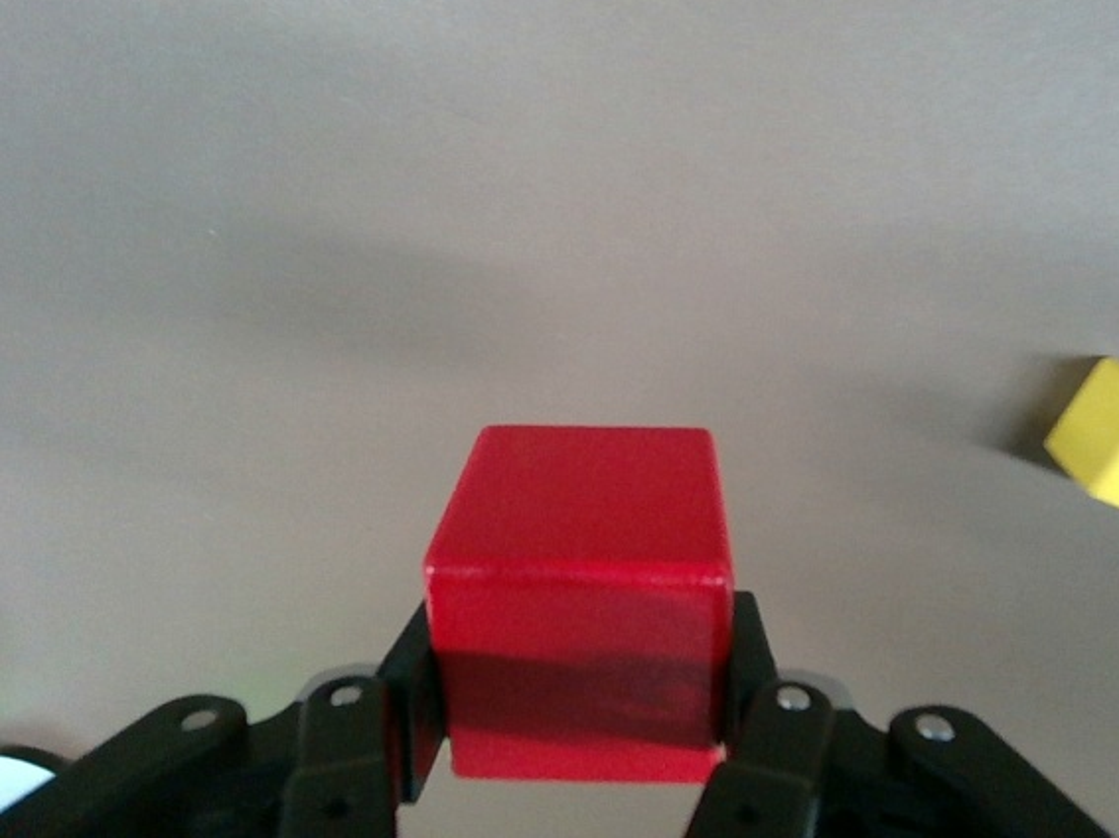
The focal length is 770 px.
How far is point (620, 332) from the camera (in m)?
0.362
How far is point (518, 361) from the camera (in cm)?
37.4
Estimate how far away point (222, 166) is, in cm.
35.8
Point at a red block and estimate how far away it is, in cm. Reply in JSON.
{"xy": [577, 560], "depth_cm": 11.9}
